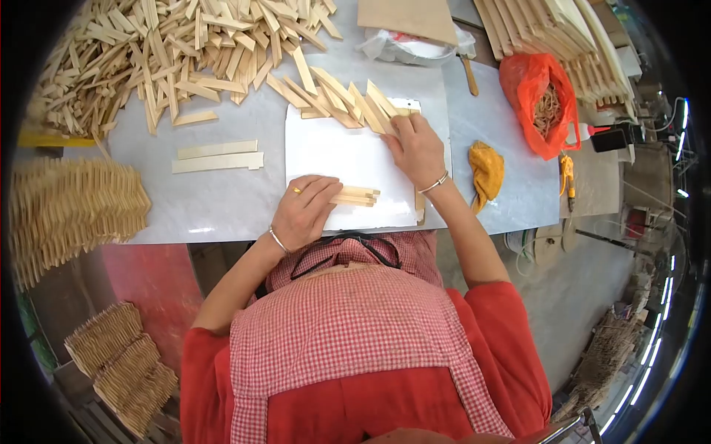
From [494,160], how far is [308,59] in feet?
1.266

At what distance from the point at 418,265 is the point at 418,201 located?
4.64 inches

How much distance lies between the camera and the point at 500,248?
1132mm

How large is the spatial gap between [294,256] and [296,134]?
20.2cm

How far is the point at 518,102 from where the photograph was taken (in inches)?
13.89

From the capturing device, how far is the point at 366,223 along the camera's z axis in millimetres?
381

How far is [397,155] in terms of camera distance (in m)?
0.326

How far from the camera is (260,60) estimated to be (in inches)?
11.88

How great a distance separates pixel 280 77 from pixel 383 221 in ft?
1.019

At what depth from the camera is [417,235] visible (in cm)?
44.2

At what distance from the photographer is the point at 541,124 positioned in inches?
15.20

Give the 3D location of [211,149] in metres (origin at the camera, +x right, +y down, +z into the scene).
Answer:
(-0.248, -0.123, 0.319)

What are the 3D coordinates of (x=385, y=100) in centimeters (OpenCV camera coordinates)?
(4.7, -19.9, 33.5)

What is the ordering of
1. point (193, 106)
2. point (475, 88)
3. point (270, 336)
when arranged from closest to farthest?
1. point (270, 336)
2. point (193, 106)
3. point (475, 88)

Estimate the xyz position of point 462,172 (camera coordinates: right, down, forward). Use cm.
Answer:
(20.2, -9.3, 39.5)

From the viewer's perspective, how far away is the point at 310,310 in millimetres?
202

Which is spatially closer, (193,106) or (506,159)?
(193,106)

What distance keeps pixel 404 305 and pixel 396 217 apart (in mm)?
191

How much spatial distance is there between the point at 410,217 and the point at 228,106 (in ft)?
1.239

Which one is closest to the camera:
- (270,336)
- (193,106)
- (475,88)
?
(270,336)

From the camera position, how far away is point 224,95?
0.306 meters

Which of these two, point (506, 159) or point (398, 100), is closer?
point (398, 100)

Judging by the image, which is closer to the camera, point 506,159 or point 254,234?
point 254,234
